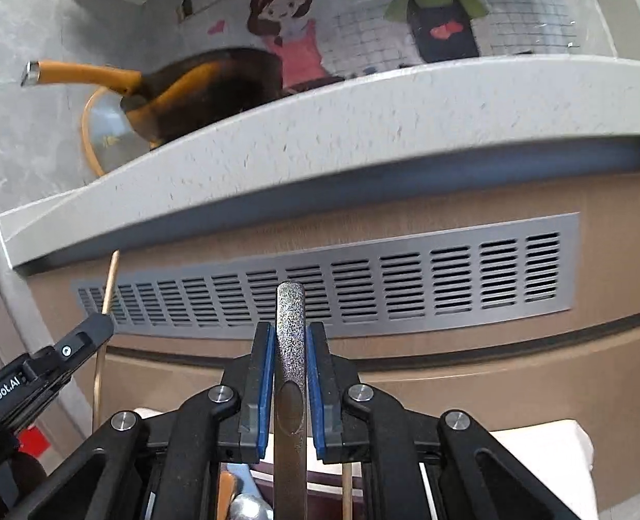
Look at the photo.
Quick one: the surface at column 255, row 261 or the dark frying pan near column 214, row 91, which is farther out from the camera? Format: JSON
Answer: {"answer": "dark frying pan near column 214, row 91"}
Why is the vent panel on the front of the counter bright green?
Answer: It's grey, not green.
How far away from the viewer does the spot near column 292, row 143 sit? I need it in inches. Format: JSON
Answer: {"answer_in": 7.6}
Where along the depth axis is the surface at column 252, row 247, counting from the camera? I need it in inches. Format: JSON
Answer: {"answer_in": 10.1}
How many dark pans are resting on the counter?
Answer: There is one dark pan on the counter.
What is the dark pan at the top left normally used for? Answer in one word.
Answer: Cooking
